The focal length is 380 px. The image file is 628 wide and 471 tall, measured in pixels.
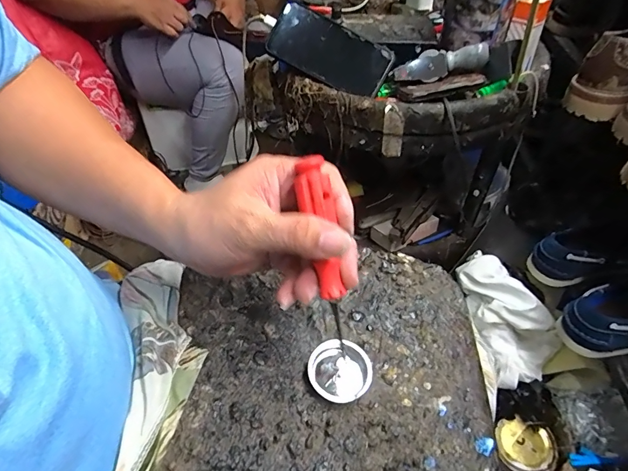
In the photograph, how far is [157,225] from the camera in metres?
0.263

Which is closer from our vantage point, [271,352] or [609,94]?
[271,352]

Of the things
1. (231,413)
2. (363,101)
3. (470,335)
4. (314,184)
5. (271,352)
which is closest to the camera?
(314,184)

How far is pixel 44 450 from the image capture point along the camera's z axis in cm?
17.7

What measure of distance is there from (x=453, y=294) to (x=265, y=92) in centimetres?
40.2

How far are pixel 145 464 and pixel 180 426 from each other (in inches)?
1.31

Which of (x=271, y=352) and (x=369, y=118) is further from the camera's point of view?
(x=369, y=118)

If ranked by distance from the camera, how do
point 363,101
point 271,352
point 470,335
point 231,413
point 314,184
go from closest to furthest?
1. point 314,184
2. point 231,413
3. point 271,352
4. point 470,335
5. point 363,101

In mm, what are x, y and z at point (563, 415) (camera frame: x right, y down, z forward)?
(379, 275, 573)

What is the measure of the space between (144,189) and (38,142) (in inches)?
3.55

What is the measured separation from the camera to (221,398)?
26.8 cm

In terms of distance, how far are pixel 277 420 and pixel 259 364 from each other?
0.043 meters

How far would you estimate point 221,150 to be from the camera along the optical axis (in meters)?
1.083

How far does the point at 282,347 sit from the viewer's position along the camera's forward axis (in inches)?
11.85

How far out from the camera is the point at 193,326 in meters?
0.302

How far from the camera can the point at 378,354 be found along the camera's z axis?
0.303 metres

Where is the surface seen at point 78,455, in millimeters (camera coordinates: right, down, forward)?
(-119, 111, 195)

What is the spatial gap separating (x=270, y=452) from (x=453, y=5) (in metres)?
0.525

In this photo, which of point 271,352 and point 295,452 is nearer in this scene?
point 295,452

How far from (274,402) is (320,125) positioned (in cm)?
37.0

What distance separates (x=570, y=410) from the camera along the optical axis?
0.567m

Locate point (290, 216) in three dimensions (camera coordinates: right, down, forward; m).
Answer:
(-0.014, -0.011, 0.228)

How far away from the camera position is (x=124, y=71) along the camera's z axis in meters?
0.986
